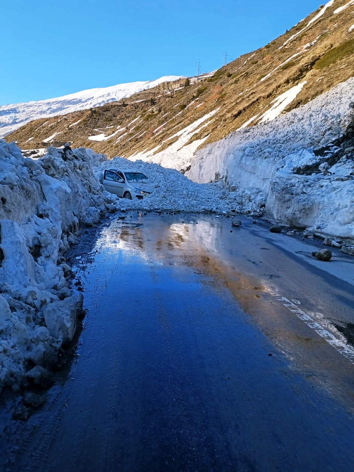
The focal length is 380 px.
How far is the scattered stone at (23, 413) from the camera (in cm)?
311.9
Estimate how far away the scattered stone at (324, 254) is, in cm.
833.6
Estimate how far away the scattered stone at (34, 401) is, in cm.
326.8
